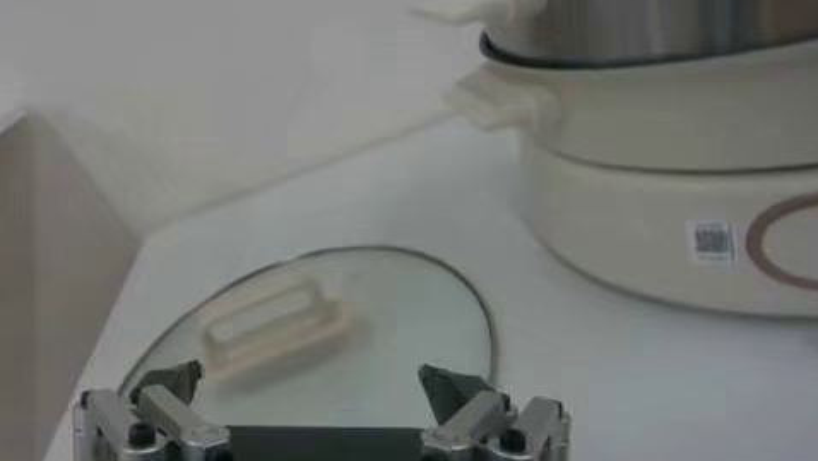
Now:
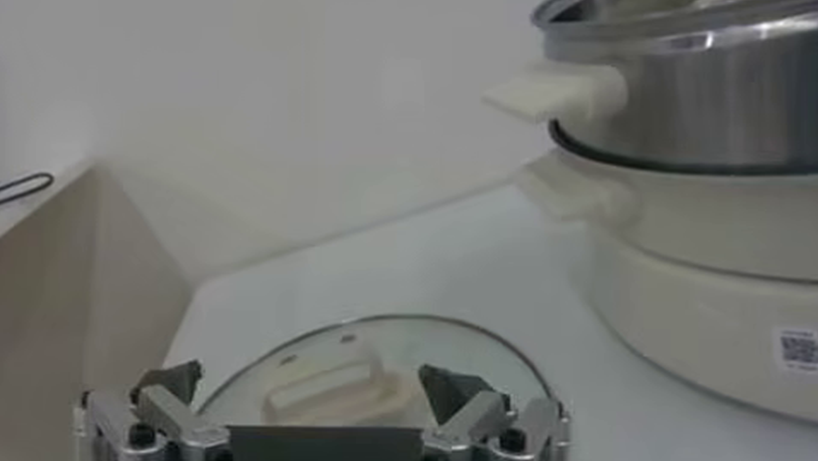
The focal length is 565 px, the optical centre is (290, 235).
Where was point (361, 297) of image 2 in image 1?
[306, 234]
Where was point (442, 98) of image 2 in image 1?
[381, 30]
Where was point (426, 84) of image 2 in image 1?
[365, 16]
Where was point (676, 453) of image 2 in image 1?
[603, 352]
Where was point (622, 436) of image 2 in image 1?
[553, 342]
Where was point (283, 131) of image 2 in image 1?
[221, 71]
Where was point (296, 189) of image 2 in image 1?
[239, 132]
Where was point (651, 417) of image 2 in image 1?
[580, 322]
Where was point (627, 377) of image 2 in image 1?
[559, 288]
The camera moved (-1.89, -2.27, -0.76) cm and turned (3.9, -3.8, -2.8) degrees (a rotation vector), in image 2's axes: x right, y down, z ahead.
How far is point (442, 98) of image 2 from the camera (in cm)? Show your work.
Same point in image 1: (381, 30)
Lens distortion: small
With the camera's turn undone = (381, 30) rotated by (-3.9, 3.8, 2.8) degrees = (426, 76)
Parallax in y = 76 - 98 = -22 px
Pixels from centre = 76 - 235 = -159 px
Depth = (focal length * move down - pixels from centre * move ahead) / parallax = (565 * (-2.27) - (-159) * (-0.76)) / (-22) = (-1282.55 - 120.84) / (-22) = -1403.39 / (-22) = 63.8 cm
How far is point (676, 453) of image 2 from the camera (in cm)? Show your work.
Same point in image 1: (603, 352)
Lens distortion: small
With the camera's turn undone = (603, 352) rotated by (-3.9, 3.8, 2.8) degrees = (653, 416)
Parallax in y = 416 - 453 = -37 px
Pixels from centre = 416 - 235 = 181 px
Depth = (focal length * move down - pixels from centre * move ahead) / parallax = (565 * (-2.27) - 181 * (-0.76)) / (-37) = (-1282.55 - (-137.56)) / (-37) = -1144.99 / (-37) = 30.9 cm
